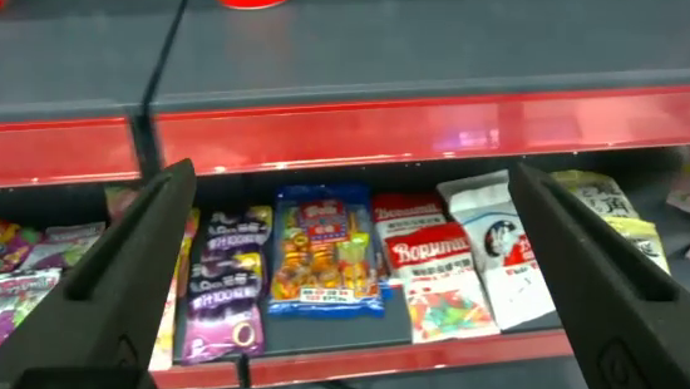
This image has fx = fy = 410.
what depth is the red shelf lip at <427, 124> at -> 10.7 inches
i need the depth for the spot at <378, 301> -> 23.1 inches
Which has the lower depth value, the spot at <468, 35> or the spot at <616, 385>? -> the spot at <616, 385>
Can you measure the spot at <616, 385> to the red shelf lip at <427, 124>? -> 8.0 inches
